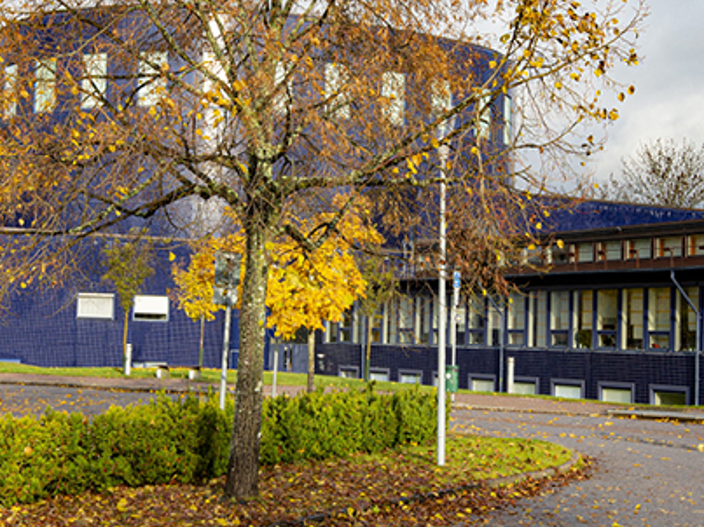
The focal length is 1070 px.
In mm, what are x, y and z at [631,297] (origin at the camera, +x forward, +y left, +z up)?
(35816, -9451, -1149)

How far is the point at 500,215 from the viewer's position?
10496mm

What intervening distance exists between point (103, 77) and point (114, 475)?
4096 mm

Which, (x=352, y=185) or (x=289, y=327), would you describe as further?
(x=289, y=327)

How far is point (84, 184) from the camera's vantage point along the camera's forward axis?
1080cm

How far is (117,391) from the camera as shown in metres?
30.3

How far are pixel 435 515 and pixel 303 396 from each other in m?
3.84

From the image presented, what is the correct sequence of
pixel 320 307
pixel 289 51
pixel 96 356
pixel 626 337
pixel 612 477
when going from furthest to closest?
1. pixel 96 356
2. pixel 626 337
3. pixel 320 307
4. pixel 612 477
5. pixel 289 51

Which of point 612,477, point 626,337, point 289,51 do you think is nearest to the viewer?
point 289,51

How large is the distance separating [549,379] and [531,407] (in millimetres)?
10689

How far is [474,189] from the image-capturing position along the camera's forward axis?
33.7 feet

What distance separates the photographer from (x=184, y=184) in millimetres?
10851

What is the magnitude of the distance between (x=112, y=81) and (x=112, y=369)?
33.6 m

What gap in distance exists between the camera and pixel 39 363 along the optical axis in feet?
151

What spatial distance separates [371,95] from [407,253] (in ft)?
8.39

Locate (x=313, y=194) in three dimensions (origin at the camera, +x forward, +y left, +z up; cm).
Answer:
(1176, 42, 76)

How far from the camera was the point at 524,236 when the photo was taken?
10.6 metres

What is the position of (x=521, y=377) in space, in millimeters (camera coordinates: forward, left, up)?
(39647, -6325, -4264)

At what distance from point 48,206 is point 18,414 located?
11355 millimetres

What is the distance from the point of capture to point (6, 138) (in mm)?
10658

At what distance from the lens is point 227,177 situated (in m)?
11.7

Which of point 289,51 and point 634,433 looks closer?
point 289,51

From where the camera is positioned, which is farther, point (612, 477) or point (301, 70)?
point (612, 477)
